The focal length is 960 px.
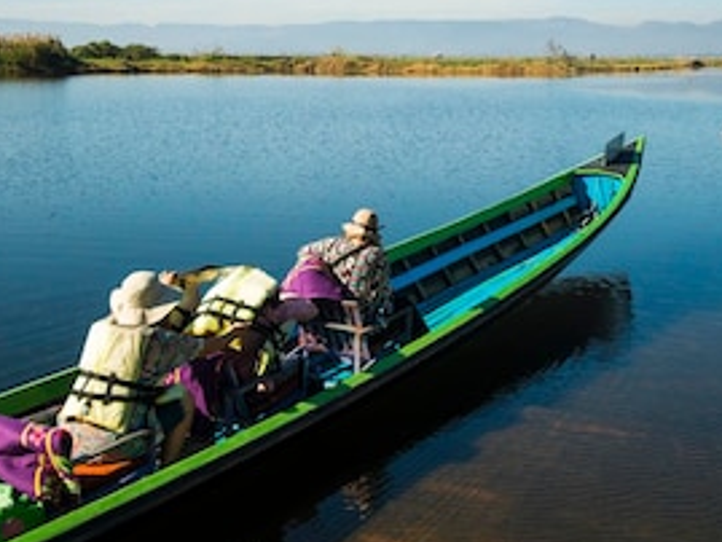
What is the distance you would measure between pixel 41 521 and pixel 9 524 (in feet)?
0.92

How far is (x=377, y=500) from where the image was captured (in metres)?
9.46

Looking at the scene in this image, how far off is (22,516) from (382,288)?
202 inches

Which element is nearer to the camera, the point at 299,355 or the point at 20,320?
the point at 299,355

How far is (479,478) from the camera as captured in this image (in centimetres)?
987

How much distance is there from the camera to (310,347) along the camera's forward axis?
11.5 m

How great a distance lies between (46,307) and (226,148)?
1884 centimetres

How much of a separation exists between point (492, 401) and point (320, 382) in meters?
2.57

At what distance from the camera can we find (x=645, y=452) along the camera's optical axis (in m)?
10.4

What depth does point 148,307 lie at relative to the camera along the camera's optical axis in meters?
7.78

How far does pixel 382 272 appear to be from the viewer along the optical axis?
36.4 feet

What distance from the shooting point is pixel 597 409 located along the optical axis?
11670 millimetres

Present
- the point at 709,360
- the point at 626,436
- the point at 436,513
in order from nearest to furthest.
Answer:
1. the point at 436,513
2. the point at 626,436
3. the point at 709,360

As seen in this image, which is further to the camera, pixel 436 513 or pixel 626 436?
pixel 626 436

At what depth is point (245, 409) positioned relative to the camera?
30.7ft

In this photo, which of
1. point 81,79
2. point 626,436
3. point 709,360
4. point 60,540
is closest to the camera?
point 60,540

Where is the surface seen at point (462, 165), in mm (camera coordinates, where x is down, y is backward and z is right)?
(-3415, -30843, 3327)

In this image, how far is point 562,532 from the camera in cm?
868

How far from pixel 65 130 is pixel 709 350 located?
30.7m

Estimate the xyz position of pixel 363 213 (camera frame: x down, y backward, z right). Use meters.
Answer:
(-0.67, -11.24, 0.05)

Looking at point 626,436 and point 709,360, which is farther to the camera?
point 709,360

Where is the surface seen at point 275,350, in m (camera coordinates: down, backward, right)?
(0.83, -10.11, -0.88)

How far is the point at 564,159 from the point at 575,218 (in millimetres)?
13754
